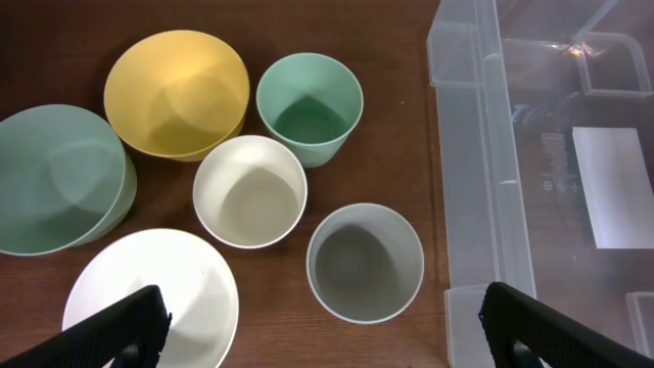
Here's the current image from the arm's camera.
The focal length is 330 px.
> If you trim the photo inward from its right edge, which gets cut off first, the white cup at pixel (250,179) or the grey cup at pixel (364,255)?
The grey cup
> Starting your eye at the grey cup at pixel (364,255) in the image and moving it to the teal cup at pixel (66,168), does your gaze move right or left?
Left
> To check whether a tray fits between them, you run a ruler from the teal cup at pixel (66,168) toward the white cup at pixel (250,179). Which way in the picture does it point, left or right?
Right
